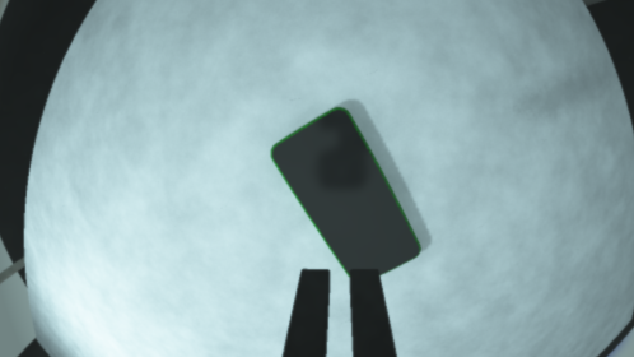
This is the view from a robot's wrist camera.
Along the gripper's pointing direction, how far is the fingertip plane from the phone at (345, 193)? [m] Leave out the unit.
0.088
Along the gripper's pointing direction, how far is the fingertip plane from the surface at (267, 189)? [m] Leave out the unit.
0.097
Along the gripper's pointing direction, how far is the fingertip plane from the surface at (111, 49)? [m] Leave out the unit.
0.103
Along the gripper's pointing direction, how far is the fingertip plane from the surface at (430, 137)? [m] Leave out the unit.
0.097
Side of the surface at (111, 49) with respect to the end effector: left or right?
left
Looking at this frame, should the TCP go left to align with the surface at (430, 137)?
No
